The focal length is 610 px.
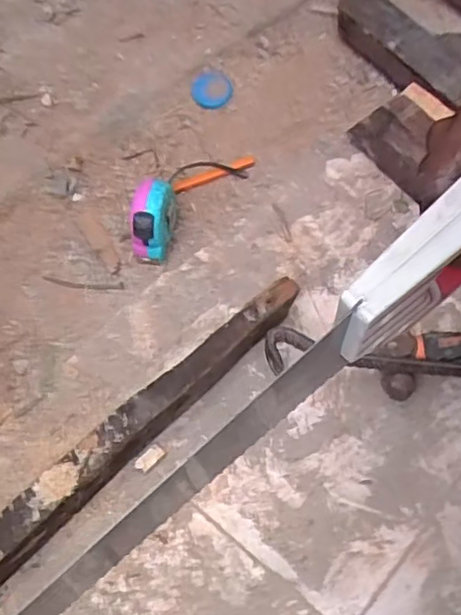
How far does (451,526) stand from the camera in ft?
1.86

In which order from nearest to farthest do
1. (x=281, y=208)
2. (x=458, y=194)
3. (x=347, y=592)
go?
(x=458, y=194)
(x=347, y=592)
(x=281, y=208)

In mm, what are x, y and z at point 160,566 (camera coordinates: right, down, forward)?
(-66, 250, 566)

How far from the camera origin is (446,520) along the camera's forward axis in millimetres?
571

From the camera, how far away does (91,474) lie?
0.55 metres

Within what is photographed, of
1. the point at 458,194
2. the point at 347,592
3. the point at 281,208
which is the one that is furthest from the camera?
the point at 281,208

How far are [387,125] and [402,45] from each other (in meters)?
0.15

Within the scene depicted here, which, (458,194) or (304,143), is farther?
(304,143)

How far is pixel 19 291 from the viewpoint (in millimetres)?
717

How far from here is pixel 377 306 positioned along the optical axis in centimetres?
25.5

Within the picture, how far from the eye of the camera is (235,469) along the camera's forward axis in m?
0.60

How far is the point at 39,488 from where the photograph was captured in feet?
1.77

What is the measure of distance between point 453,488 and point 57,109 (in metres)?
0.66

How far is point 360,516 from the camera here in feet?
1.90

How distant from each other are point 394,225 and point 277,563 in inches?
16.04

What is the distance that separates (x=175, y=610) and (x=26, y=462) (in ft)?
0.69

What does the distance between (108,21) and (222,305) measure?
478mm

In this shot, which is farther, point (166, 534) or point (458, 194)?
point (166, 534)

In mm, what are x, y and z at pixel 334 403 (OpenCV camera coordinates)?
(110, 104, 635)

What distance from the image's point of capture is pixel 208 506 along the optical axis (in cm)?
58.9

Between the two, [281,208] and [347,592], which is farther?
[281,208]

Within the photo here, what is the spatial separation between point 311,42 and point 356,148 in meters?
0.20

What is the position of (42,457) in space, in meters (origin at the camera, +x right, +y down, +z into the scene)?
(-0.191, 0.157, 0.620)
